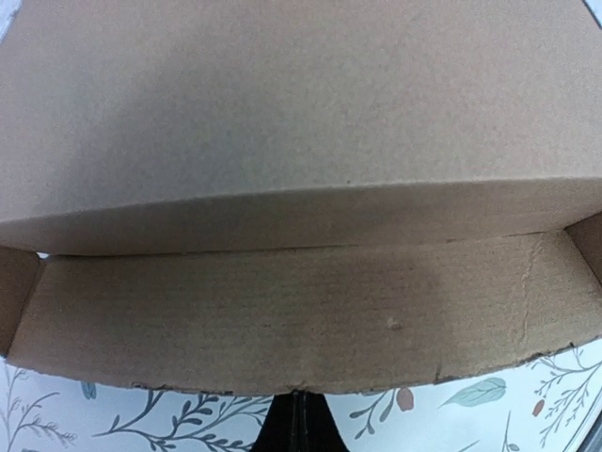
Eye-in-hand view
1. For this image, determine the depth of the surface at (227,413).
The surface at (227,413) sits 0.111 meters from the camera.
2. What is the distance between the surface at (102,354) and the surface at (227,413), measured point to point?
A string stretched from the surface at (102,354) to the surface at (227,413) would measure 0.057 meters.
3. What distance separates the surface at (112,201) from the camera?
The surface at (112,201) lies at roughly 0.066 meters from the camera.
